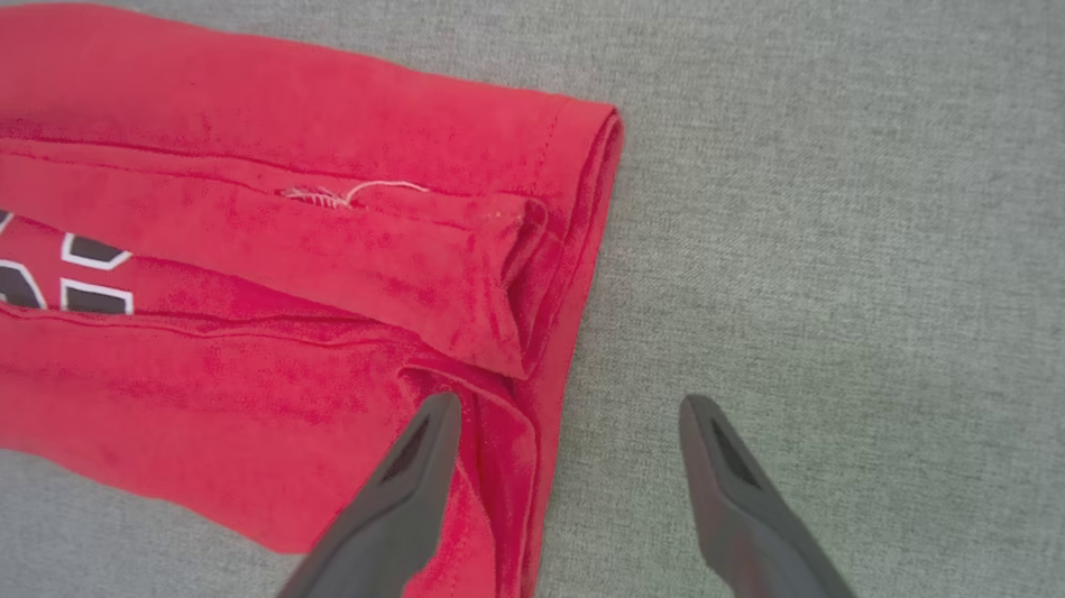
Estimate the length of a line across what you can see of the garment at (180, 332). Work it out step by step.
True size ≈ 13.8 cm
Edges: (149, 495), (239, 36)
Size in the image = √((239 - 149)² + (495 - 36)²) = 468 px
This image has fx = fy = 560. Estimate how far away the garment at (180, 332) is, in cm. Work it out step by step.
Depth = focal length · true size / size in the image = 560 · 13.8 / 468 = 16.5 cm
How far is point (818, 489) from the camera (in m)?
0.141
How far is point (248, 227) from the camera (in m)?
0.156
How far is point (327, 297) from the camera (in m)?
0.150
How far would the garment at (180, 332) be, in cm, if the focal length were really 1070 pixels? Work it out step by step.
Depth = focal length · true size / size in the image = 1070 · 13.8 / 468 = 31.6 cm
